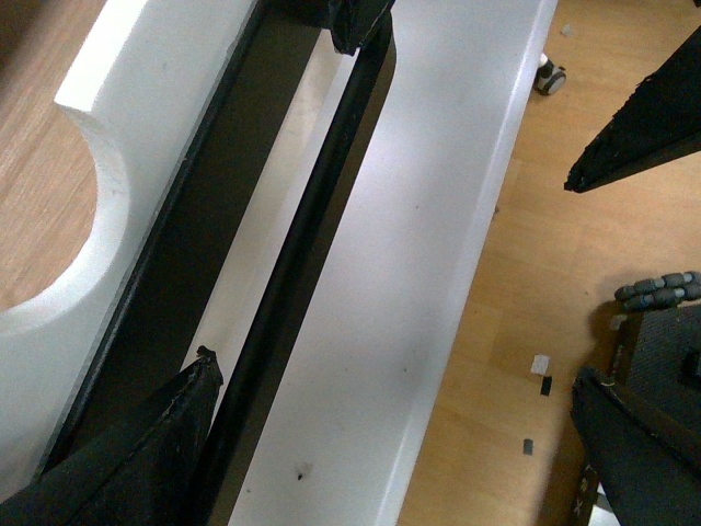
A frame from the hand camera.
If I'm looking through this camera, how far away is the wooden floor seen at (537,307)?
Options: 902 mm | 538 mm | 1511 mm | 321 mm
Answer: 902 mm
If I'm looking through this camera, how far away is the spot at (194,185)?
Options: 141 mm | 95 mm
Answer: 95 mm
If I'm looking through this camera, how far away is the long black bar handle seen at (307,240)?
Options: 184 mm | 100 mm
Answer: 100 mm
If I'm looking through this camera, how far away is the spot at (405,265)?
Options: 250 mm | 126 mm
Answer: 250 mm
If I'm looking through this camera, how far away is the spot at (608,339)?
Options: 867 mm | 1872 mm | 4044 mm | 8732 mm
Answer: 867 mm
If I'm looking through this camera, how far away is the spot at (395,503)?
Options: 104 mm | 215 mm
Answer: 215 mm
